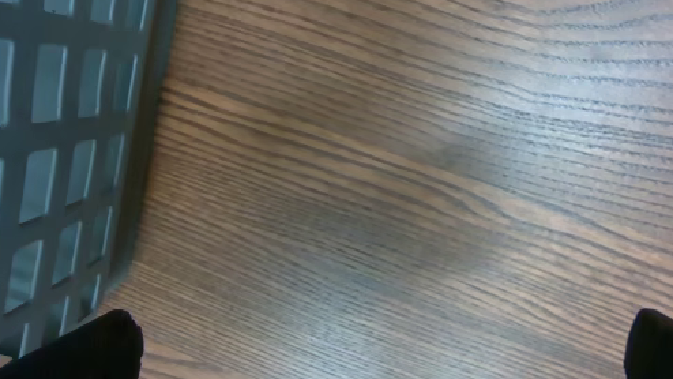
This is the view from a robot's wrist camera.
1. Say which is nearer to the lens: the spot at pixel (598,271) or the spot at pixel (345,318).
That would be the spot at pixel (598,271).
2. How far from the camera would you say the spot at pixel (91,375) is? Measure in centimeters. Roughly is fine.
Approximately 9 centimetres.
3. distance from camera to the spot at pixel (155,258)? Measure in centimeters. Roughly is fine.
Somewhere near 28 centimetres.
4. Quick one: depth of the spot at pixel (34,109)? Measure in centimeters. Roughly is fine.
Approximately 16 centimetres.
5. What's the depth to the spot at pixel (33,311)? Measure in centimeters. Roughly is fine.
Looks like 18 centimetres.
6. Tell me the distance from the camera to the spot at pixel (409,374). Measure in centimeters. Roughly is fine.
Somewhere near 26 centimetres.
